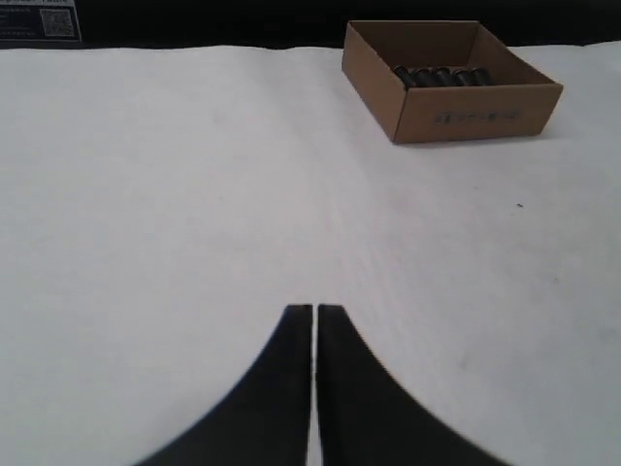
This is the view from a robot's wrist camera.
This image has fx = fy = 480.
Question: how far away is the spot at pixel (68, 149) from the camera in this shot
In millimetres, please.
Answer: Approximately 374 mm.

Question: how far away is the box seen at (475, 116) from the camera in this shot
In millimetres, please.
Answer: Approximately 405 mm.

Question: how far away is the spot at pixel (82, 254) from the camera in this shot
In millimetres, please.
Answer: Approximately 292 mm.

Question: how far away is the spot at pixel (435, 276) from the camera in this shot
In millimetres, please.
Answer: Approximately 303 mm.

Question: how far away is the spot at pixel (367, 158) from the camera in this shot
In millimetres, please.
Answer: Approximately 396 mm.

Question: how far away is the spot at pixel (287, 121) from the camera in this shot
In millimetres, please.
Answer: Approximately 430 mm.

